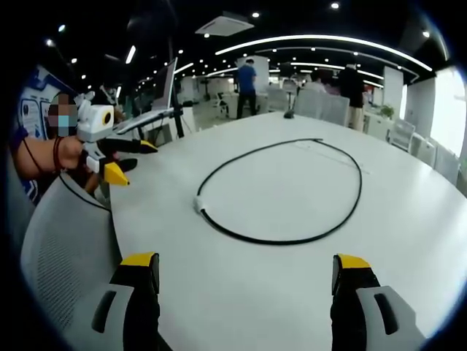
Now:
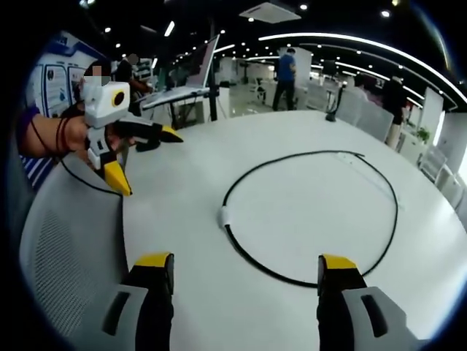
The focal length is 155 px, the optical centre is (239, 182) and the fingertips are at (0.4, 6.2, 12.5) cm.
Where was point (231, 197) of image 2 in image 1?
[204, 188]
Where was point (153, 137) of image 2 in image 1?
[134, 150]
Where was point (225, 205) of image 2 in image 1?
[199, 195]
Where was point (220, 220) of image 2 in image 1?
[196, 208]
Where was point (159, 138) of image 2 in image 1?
[138, 151]
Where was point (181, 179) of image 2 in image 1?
[159, 186]
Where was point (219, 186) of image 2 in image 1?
[192, 184]
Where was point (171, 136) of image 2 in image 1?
[148, 148]
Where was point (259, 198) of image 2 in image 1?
[228, 186]
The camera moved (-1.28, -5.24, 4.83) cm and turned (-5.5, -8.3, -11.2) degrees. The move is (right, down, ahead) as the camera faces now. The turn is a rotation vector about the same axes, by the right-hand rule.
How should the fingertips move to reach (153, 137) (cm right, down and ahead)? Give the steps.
Match in image 1: (134, 150)
Lens distortion: too large to triangulate
Depth by eye ≈ 24.1 cm
Right of the camera ≈ -15.6 cm
Down from the camera ≈ -8.0 cm
From the fingertips = (right, down, depth) - fingertips = (-15.6, -8.0, 24.1) - (0.4, 6.2, 12.5) = (-16.0, -14.2, 11.6) cm
Between the fingers? no
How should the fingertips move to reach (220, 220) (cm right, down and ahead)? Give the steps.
Match in image 1: (196, 208)
Lens distortion: small
Corrected for the turn = (196, 208) rotated by (5.5, 8.3, 11.2) degrees = (217, 186)
Parallax in y = 186 - 220 = -34 px
Pixels from centre = 186 - 182 = 4 px
Depth = (focal length × move down - pixels from centre × move ahead) / parallax = (155 × (-5.24) - 4 × 4.83) / (-34) = (-812.2 - 19.32) / (-34) = -831.52 / (-34) = 24.5 cm
Right of the camera ≈ -3.2 cm
Down from the camera ≈ 6.2 cm
From the fingertips = (right, down, depth) - fingertips = (-3.2, 6.2, 24.5) - (0.4, 6.2, 12.5) = (-3.6, 0.0, 12.0) cm
Between the fingers? no
